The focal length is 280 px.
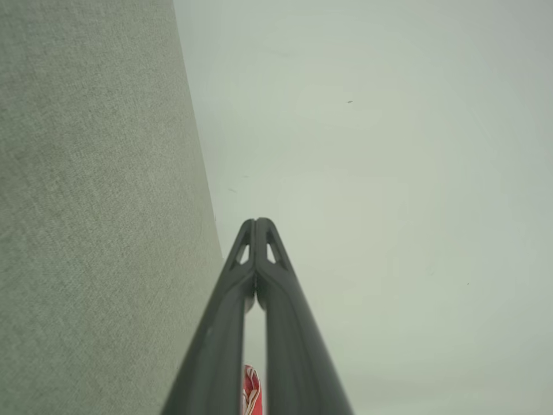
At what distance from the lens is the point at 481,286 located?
0.70 meters

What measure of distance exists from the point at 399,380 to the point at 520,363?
331 mm

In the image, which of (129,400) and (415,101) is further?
(415,101)

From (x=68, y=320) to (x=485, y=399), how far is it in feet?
3.71

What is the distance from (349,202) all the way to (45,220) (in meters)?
0.55

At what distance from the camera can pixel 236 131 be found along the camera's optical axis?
527 mm

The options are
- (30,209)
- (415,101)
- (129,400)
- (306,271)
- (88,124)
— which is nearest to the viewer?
(30,209)

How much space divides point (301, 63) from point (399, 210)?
0.36 meters

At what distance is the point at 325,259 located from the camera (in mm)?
676

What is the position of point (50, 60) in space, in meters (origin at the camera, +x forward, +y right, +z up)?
(0.155, -0.138, 0.091)

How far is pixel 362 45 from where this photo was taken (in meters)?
0.47

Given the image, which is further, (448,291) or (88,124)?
(448,291)

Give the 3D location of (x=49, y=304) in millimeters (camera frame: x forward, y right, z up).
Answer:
(146, -135, -57)

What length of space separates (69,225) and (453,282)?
797 mm

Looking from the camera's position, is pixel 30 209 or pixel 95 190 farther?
pixel 95 190

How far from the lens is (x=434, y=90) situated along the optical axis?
50.4 cm

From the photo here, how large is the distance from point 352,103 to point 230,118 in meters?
0.23

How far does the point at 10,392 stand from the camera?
0.390ft

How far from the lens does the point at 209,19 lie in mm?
436

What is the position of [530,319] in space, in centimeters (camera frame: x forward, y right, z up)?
(71.8, 65.4, -28.9)

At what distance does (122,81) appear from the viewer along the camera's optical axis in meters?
0.23

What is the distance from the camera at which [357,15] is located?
45.2 cm

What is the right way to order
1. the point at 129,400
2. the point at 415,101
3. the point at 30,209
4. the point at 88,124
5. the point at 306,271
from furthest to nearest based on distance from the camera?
1. the point at 306,271
2. the point at 415,101
3. the point at 129,400
4. the point at 88,124
5. the point at 30,209
